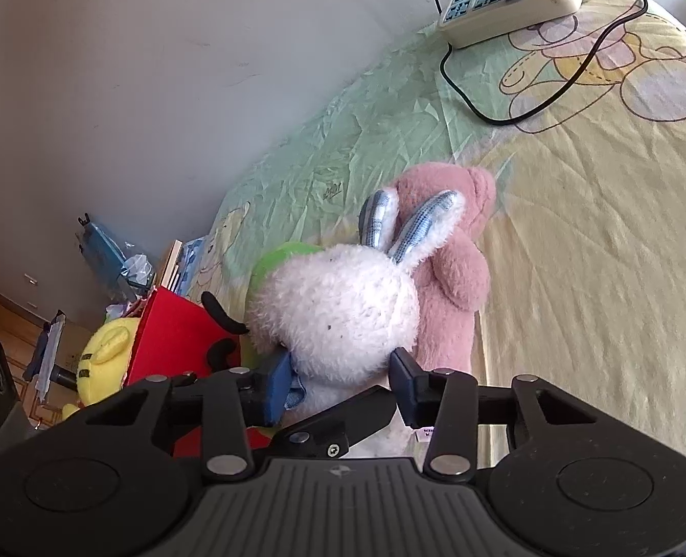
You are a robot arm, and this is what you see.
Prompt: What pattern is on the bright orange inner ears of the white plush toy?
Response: The inner ears are not orange; they are blue plaid.

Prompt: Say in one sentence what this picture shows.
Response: A black robotic gripper is closed around or reaching for a fluffy white stuffed animal, with other plush toys nearby on a patterned sheet.

Prompt: Find how much deeper the spot at pixel x=235, y=18 is than the bed sheet at pixel x=596, y=246 in this image. Measure in meters.
Response: ~0.287 metres

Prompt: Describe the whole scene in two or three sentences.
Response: A black gripper at the bottom of the view is at a white plush toy with long ears, which lies beside a pink plush on a pale yellow and green sheet with cartoon drawings. To the left are a red box-like object and a yellow plush, with a plain grey wall behind them. At the top, a black cable runs from a light-coloured device.

Prompt: how far away is the spot at pixel x=377, y=91 from the camera in this shot
Measure in meters.
Response: ~0.450 metres

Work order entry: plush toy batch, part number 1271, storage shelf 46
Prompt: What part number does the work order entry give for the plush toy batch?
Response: Part number 1271

Prompt: Distance from camera to the red box at pixel x=177, y=333: does it exceed 0.6 metres? (Y/N)
Response: N

